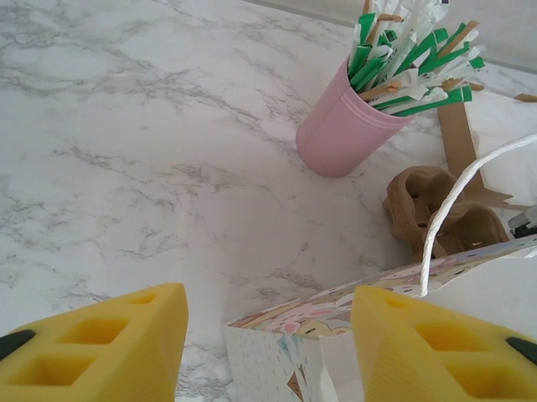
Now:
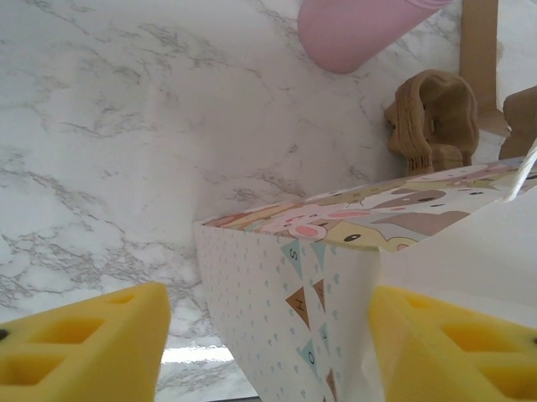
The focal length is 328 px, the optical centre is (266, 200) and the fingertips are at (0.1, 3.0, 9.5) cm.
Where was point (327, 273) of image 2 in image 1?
[302, 358]
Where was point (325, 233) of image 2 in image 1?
[299, 328]
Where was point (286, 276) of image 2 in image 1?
[284, 364]
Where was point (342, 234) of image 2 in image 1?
[306, 328]
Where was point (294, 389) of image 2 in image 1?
out of view
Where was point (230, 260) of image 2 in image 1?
[250, 355]
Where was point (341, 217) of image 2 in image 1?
[315, 315]
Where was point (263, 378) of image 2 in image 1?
out of view
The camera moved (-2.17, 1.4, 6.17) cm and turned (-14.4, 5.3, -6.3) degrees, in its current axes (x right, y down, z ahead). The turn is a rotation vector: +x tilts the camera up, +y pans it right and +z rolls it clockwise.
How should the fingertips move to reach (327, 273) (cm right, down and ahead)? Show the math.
Match in image 1: (302, 358)
Lens distortion: small
Without the rotation = (302, 358) rotated by (14.4, -5.3, 6.3) degrees = (258, 266)
Parallax in x = 258 - 327 = -69 px
Pixels from centre = 258 - 266 = -8 px
Depth = (focal length × move right - pixels from centre × move ahead) / parallax = (328 × (-2.17) - (-8) × 6.17) / (-69) = (-711.76 - (-49.36)) / (-69) = -662.4 / (-69) = 9.6 cm
Right of the camera = (x - centre x) × depth / focal length = (327 - 266) × 9.6 / 328 = 1.8 cm
Down from the camera = (y - centre y) × depth / focal length = (273 - 200) × 9.6 / 328 = 2.1 cm
Offset = (right, down, depth) - fingertips = (1.8, 2.1, 9.6) - (0.1, 3.0, 9.5) = (1.7, -0.9, 0.1) cm
Between the fingers? maybe
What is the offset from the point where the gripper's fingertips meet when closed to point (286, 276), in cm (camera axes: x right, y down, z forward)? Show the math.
Match in image 1: (284, 364)
Lens distortion: small
Without the rotation = (284, 364) rotated by (14.4, -5.3, 6.3) degrees = (241, 270)
Parallax in x = 241 - 286 = -45 px
Pixels from centre = 241 - 266 = -25 px
Depth = (focal length × move right - pixels from centre × move ahead) / parallax = (328 × (-2.17) - (-25) × 6.17) / (-45) = (-711.76 - (-154.25)) / (-45) = -557.51 / (-45) = 12.4 cm
Right of the camera = (x - centre x) × depth / focal length = (286 - 266) × 12.4 / 328 = 0.8 cm
Down from the camera = (y - centre y) × depth / focal length = (276 - 200) × 12.4 / 328 = 2.9 cm
Offset = (right, down, depth) - fingertips = (0.8, 2.9, 12.4) - (0.1, 3.0, 9.5) = (0.7, -0.1, 2.9) cm
Between the fingers? no
